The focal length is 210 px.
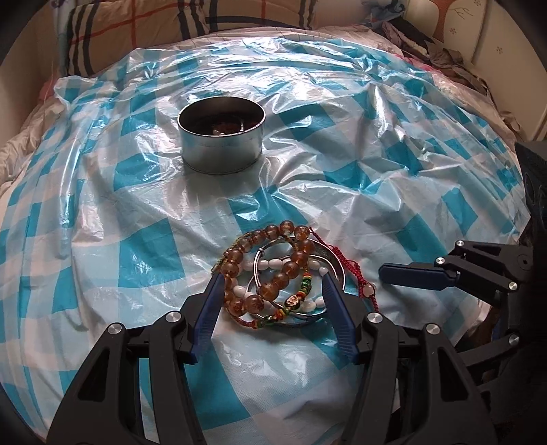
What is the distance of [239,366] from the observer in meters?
0.095

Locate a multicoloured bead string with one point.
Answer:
[297, 301]

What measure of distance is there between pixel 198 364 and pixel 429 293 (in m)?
0.177

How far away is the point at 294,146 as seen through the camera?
9.49 inches

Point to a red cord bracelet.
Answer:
(355, 274)

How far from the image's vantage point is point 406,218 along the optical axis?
160 mm

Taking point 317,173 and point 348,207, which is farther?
point 317,173

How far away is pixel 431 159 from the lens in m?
0.233

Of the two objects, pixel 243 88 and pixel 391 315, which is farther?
pixel 243 88

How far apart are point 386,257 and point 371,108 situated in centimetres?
24.7

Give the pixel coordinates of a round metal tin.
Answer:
[222, 135]

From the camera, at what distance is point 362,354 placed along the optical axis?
0.061 metres

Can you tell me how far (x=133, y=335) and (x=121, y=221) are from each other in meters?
0.137

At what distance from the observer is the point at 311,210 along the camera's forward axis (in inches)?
7.38

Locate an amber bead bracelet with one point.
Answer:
[273,270]

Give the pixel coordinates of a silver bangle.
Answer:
(337, 270)

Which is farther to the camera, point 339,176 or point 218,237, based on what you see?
point 339,176

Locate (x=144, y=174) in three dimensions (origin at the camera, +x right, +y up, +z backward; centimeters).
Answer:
(-13.9, 5.2, -19.5)

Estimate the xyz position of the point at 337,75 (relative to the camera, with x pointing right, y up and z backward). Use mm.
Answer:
(140, 314, -356)

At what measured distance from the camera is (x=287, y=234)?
0.157 metres

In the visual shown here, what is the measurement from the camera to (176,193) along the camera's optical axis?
0.189m

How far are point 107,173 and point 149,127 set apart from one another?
0.311 feet

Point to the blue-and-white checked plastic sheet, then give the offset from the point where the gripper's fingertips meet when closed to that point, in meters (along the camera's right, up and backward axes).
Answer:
(342,144), offset (0.084, 0.129, -0.100)
